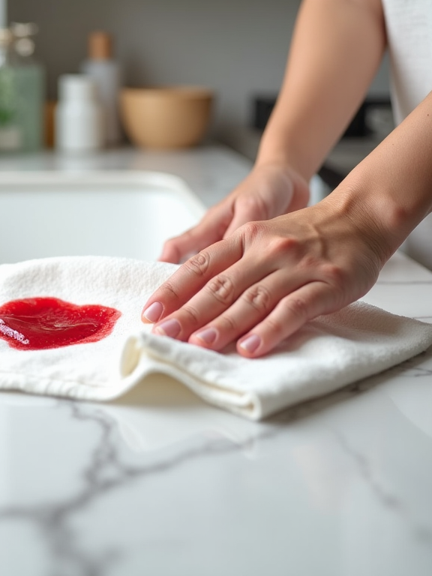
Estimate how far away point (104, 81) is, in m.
1.810
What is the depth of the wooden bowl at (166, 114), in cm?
172.9
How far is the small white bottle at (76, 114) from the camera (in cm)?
168.1
